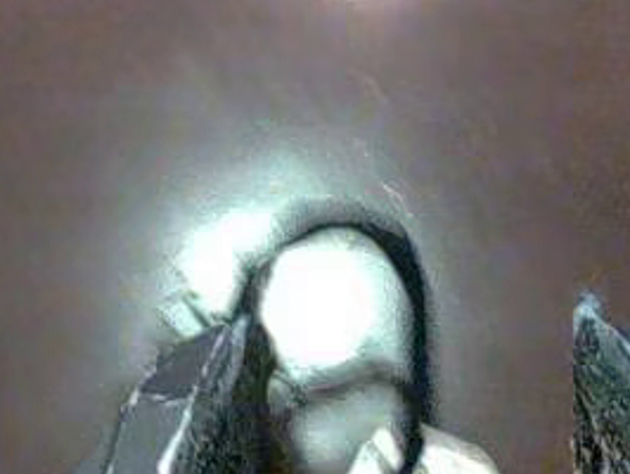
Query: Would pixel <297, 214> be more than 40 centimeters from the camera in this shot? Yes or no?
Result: No
